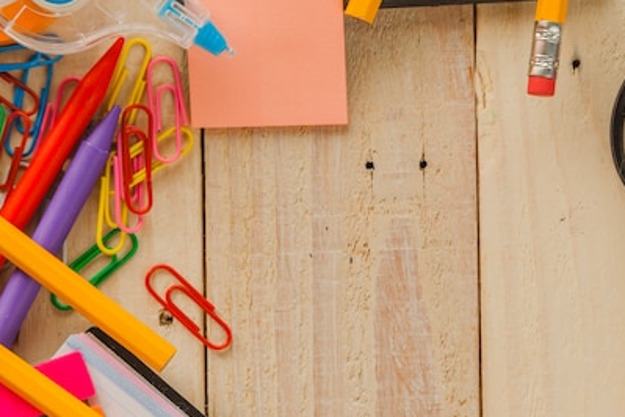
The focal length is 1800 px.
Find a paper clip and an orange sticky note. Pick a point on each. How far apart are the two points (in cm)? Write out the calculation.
Paper clip: at (135, 159), depth ~ 54.9 cm
Orange sticky note: at (271, 50), depth ~ 54.4 cm
Offset in the image plane ~ 5.3 cm
Depth offset = 54.9 - 54.4 = 0.5 cm
Straight-line distance = sqrt(offset in the image plane**2 + depth offset**2) = sqrt(5.3**2 + 0.5**2) = 5.3 cm
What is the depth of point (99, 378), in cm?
53.9
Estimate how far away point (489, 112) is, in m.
0.549
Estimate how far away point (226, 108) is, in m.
0.546
